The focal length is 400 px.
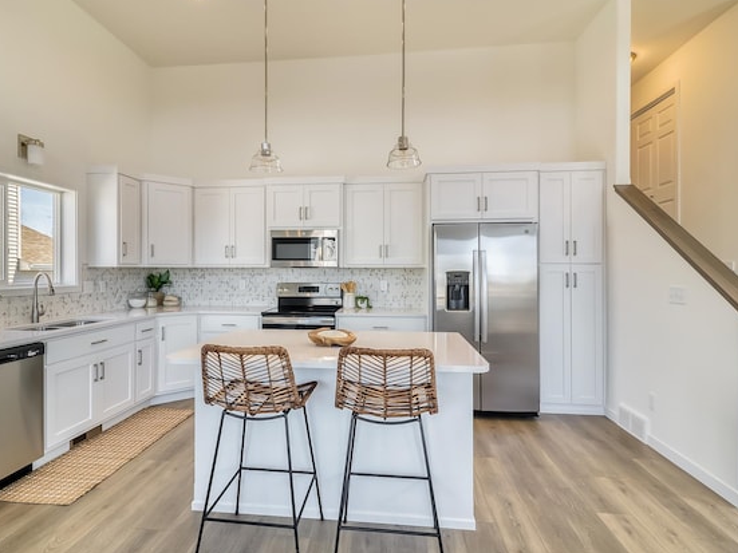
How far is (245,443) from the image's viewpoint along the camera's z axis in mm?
2180

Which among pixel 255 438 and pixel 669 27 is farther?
pixel 669 27

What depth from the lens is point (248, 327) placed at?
13.6 ft

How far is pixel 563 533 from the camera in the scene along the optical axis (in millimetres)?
2096

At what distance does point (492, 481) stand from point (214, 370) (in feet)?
6.15

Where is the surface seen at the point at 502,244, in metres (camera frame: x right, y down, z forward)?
(1.20, -0.29, 3.71)

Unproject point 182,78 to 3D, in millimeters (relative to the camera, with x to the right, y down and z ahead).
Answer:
(-2260, -2402, 4773)

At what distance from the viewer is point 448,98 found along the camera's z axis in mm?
4561

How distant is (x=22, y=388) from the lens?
7.86 ft

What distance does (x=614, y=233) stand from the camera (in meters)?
3.69

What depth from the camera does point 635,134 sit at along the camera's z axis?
5.53m

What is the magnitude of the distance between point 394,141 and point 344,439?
3.49 meters

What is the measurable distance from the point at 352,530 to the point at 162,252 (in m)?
3.43

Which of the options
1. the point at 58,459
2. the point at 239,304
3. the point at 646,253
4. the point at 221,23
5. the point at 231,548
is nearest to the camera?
the point at 231,548

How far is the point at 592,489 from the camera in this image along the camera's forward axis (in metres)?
2.53

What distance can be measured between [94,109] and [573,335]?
5.08m

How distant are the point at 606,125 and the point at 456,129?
1434 mm

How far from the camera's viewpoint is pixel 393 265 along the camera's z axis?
4281mm

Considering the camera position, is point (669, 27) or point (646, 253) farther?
point (669, 27)

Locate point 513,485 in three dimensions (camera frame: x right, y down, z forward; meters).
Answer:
(0.89, 1.29, 2.56)

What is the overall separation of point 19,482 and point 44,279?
1.68 m

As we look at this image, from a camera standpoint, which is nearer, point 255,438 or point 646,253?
point 255,438

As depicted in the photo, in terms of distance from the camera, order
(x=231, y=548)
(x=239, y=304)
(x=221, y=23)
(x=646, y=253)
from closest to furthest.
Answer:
(x=231, y=548), (x=646, y=253), (x=221, y=23), (x=239, y=304)
